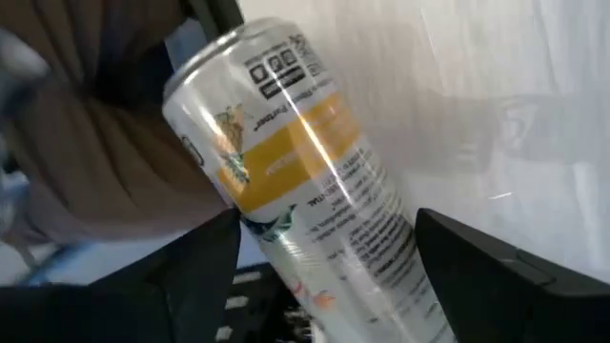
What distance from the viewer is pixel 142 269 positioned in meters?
0.063

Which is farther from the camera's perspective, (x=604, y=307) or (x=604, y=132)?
(x=604, y=132)

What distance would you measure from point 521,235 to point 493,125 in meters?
0.053

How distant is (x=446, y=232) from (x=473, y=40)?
74 mm

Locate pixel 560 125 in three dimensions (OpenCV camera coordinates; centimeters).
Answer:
(9.9, -1.7, 11.8)

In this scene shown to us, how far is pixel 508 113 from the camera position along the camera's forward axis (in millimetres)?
120

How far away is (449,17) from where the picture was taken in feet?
0.371

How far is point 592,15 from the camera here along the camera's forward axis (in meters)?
0.105

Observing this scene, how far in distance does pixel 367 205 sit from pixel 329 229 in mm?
13

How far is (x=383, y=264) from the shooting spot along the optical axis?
93 millimetres

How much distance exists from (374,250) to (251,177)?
0.042 m

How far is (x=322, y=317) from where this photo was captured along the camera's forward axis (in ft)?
0.319

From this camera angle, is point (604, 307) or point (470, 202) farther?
point (470, 202)

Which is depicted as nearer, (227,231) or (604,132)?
(227,231)

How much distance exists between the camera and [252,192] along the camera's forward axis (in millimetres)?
88

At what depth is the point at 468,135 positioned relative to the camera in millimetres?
126

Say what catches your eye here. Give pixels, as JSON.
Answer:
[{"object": "yellow band", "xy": [305, 163]}]

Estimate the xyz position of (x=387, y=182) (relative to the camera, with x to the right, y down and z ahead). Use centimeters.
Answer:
(2.7, 0.4, 10.0)
